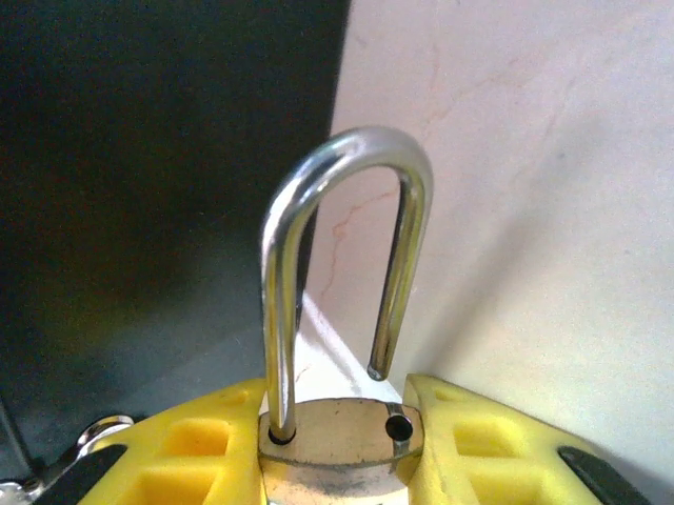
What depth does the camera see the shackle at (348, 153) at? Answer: Maybe 0.048 m.
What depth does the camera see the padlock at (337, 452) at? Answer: Maybe 0.069 m.
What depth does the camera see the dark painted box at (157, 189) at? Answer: Maybe 0.074 m.
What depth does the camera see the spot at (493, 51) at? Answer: Maybe 0.061 m.
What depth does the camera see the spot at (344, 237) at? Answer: Maybe 0.099 m.
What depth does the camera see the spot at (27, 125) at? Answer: Maybe 0.059 m.
